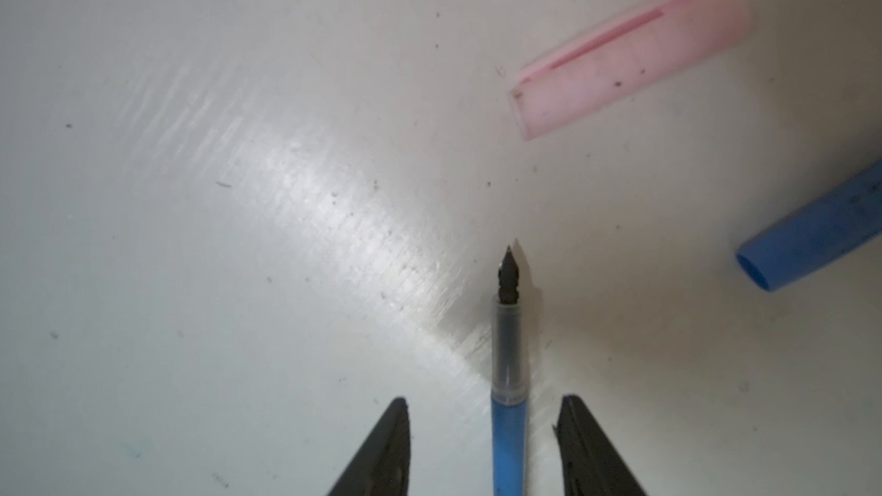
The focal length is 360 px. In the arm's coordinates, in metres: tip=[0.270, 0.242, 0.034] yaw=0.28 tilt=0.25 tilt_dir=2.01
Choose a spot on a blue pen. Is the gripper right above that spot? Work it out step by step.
Blue pen: at (508, 446)
Going straight down, the gripper lands at: (483, 358)
Error right in the image ≈ 0.009 m
Error up in the image ≈ -0.024 m
Image right, in the arm's axes = (cos(yaw), sin(yaw)) = (cos(0.28), sin(0.28)) = (0.961, 0.276)
Image up, in the arm's axes = (-sin(yaw), cos(yaw)) = (-0.276, 0.961)
Move = error right × image right + error up × image up = 0.009 × (0.961, 0.276) + (-0.024) × (-0.276, 0.961) = (0.015, -0.021) m
Goal = tip + move = (0.270, 0.242) + (0.015, -0.021) = (0.285, 0.221) m
Length of the move = √(0.015² + (-0.021)²) = 0.026 m
Lined up (within 0.02 m)? 0.026 ≥ 0.02, so no
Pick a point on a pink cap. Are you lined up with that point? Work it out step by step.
Pink cap: at (630, 58)
Going straight down, the gripper lands at: (483, 358)
Error right in the image ≈ 0.035 m
Error up in the image ≈ 0.086 m
Image right, in the arm's axes = (cos(yaw), sin(yaw)) = (cos(0.28), sin(0.28)) = (0.961, 0.276)
Image up, in the arm's axes = (-sin(yaw), cos(yaw)) = (-0.276, 0.961)
Move = error right × image right + error up × image up = 0.035 × (0.961, 0.276) + 0.086 × (-0.276, 0.961) = (0.010, 0.092) m
Goal = tip + move = (0.270, 0.242) + (0.010, 0.092) = (0.280, 0.334) m
Length of the move = √(0.010² + 0.092²) = 0.093 m
Lined up (within 0.02 m)? 0.093 ≥ 0.02, so no
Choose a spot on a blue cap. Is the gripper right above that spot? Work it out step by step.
Blue cap: at (860, 207)
Going straight down, the gripper lands at: (483, 358)
Error right in the image ≈ 0.097 m
Error up in the image ≈ 0.052 m
Image right, in the arm's axes = (cos(yaw), sin(yaw)) = (cos(0.28), sin(0.28)) = (0.961, 0.276)
Image up, in the arm's axes = (-sin(yaw), cos(yaw)) = (-0.276, 0.961)
Move = error right × image right + error up × image up = 0.097 × (0.961, 0.276) + 0.052 × (-0.276, 0.961) = (0.079, 0.077) m
Goal = tip + move = (0.270, 0.242) + (0.079, 0.077) = (0.349, 0.319) m
Length of the move = √(0.079² + 0.077²) = 0.110 m
Lined up (within 0.02 m)? 0.110 ≥ 0.02, so no
